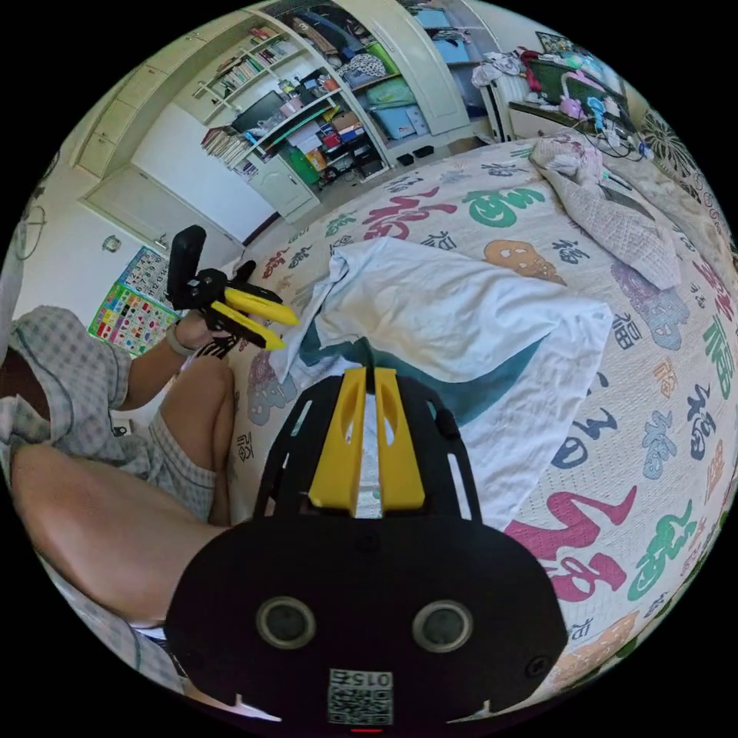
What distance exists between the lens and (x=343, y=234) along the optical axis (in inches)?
17.10

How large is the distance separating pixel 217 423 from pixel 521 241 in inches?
26.35

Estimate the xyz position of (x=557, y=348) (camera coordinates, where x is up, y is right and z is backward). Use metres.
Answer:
(0.031, 0.207, -0.185)

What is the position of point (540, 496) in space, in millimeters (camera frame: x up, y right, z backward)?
(-118, 165, -152)

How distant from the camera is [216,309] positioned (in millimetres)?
220

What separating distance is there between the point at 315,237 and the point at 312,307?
0.904 ft

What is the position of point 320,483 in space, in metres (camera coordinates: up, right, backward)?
(-0.034, -0.016, -0.063)

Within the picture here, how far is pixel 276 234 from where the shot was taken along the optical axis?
1.744 meters

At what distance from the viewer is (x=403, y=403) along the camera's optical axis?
93mm

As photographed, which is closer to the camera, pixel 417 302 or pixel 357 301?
pixel 417 302

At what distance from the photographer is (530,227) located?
0.237 meters

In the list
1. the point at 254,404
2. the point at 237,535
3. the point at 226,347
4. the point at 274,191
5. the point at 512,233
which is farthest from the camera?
the point at 274,191

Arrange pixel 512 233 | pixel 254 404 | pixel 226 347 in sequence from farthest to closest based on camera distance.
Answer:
pixel 226 347 → pixel 254 404 → pixel 512 233

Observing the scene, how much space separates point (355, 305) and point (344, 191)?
176.7cm

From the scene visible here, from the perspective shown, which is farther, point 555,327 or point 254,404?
point 254,404

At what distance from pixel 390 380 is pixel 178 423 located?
1.548ft

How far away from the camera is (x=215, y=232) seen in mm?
1726

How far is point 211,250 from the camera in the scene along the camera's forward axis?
1.669 m

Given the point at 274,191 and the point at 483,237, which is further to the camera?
the point at 274,191

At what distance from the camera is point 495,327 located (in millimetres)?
226

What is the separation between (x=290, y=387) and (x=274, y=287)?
0.969 feet

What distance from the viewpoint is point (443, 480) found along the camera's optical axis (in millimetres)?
63

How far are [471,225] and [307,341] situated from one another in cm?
33.9
